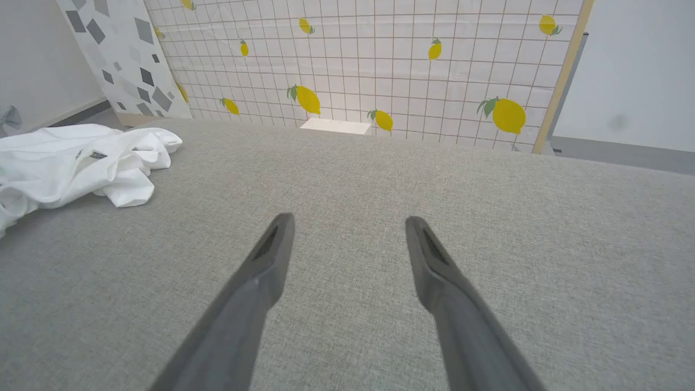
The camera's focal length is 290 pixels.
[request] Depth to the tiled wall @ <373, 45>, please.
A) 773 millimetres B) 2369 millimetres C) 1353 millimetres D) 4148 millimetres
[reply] A)
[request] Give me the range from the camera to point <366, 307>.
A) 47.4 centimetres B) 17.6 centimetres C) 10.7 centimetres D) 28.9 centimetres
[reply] B)
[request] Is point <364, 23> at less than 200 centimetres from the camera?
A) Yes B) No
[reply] A)
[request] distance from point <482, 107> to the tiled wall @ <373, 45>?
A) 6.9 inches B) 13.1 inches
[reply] B)
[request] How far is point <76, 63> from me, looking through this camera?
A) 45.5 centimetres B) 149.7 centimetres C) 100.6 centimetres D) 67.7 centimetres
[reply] B)
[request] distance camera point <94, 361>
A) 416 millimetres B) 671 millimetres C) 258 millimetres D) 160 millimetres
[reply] D)
